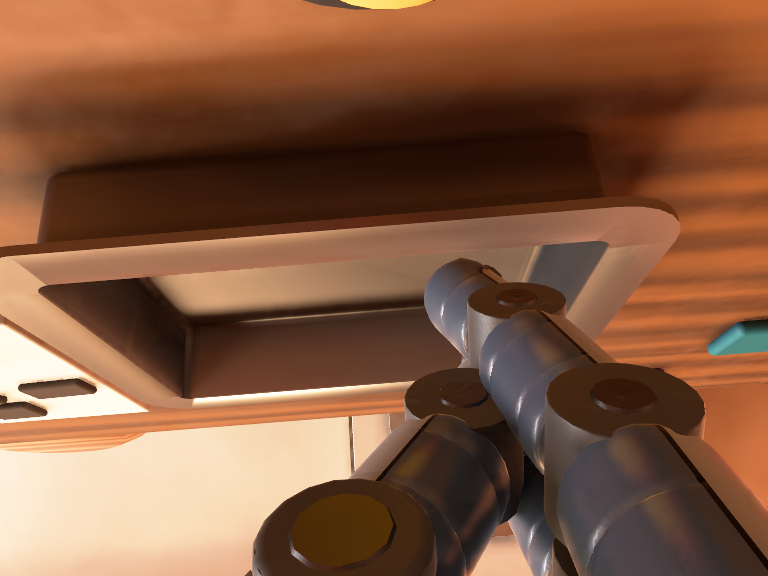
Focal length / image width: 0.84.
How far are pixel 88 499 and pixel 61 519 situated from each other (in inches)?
3.39

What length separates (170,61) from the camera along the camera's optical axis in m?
0.21

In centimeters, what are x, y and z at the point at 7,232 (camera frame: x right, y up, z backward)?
(-17.3, 2.6, -30.0)

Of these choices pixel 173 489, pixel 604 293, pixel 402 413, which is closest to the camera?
pixel 604 293

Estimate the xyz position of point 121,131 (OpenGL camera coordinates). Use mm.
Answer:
(-97, 58, -240)

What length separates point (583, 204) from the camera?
0.711 ft

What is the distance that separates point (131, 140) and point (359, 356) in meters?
0.20

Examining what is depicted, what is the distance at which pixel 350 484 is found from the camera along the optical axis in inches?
3.16

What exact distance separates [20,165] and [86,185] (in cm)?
2.7

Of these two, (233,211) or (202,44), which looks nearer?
(202,44)

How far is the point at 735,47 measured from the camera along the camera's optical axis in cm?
22.2

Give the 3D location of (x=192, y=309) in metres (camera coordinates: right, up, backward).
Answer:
(-0.115, -0.013, -0.392)

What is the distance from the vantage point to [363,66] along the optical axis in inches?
8.57

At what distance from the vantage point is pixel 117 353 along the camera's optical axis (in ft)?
1.03

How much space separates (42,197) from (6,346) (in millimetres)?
161

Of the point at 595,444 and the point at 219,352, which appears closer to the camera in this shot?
the point at 595,444

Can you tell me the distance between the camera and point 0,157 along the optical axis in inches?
9.78

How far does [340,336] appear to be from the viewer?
0.41m

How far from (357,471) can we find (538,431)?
0.02 metres

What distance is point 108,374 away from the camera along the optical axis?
0.34 meters

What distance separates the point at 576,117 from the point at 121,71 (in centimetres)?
16.5

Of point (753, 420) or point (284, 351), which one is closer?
point (284, 351)

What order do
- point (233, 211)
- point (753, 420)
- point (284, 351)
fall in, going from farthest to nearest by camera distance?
point (753, 420) > point (284, 351) > point (233, 211)
